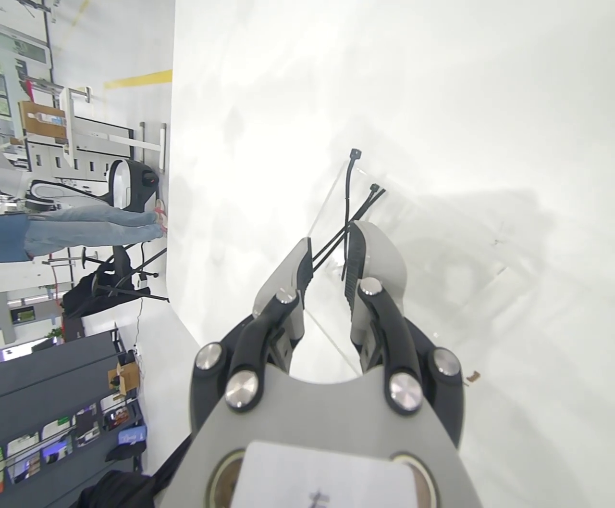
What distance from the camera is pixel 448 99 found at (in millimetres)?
119

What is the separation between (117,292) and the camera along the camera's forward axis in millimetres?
2057

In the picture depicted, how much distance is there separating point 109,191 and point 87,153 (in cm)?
60.3

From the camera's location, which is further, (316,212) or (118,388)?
(118,388)

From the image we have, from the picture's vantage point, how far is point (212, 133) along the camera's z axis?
0.900ft

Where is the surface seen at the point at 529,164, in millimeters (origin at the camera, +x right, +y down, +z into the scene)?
(96, -34, 101)

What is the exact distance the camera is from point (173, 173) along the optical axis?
35.5 centimetres

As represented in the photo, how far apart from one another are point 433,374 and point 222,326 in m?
0.288

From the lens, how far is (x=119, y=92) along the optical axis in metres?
2.764

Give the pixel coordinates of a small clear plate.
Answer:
(323, 208)

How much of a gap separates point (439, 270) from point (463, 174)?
0.180 ft

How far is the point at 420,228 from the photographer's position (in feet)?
0.428

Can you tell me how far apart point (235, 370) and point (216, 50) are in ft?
1.138

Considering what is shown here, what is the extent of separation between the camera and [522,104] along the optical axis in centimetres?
10.1

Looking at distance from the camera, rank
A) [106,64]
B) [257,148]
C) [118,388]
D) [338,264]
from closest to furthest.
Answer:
1. [338,264]
2. [257,148]
3. [106,64]
4. [118,388]

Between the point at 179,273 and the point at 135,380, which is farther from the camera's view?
the point at 135,380

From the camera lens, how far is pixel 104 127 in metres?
2.369

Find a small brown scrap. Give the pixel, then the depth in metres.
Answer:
(474,375), 0.118 metres

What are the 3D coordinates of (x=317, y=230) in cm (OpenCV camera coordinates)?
(-0.7, -0.6, 17.8)
